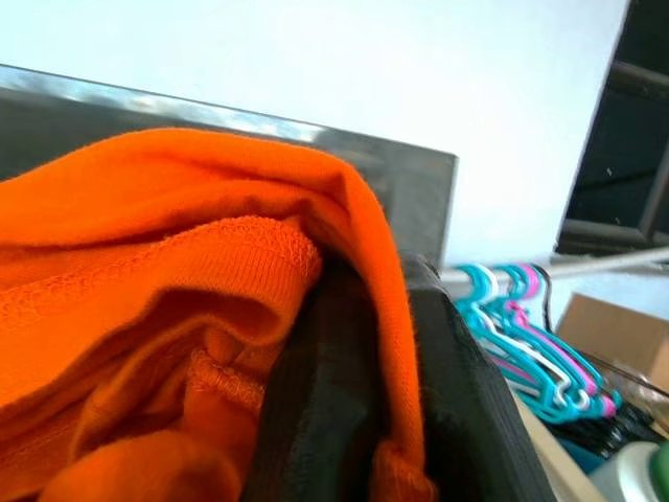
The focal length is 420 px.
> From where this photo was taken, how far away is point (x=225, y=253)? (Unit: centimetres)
6.3 centimetres
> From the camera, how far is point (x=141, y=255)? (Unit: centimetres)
7.4 centimetres
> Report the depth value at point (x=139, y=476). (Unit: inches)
2.6 inches
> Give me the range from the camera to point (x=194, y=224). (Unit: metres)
0.072 metres
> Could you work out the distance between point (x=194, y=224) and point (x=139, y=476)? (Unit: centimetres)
4.1 centimetres
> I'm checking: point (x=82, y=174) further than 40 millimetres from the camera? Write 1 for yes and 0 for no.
1
